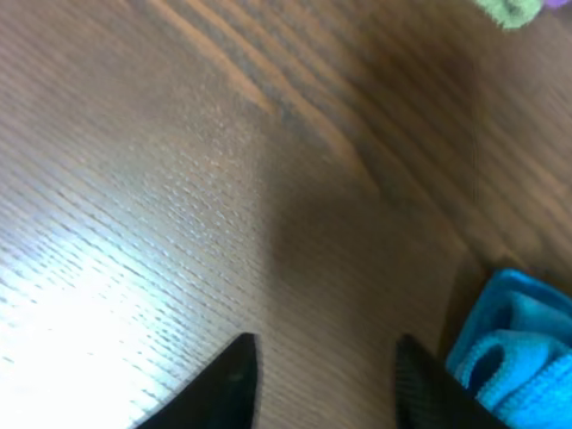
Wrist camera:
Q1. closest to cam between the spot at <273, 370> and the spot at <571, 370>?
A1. spot at <571, 370>

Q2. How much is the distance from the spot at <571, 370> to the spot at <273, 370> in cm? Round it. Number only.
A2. 12

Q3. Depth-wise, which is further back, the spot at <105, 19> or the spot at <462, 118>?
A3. spot at <462, 118>

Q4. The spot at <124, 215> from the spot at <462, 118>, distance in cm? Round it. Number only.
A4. 17

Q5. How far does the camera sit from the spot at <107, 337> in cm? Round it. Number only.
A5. 17

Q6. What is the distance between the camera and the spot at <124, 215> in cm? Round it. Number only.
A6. 17

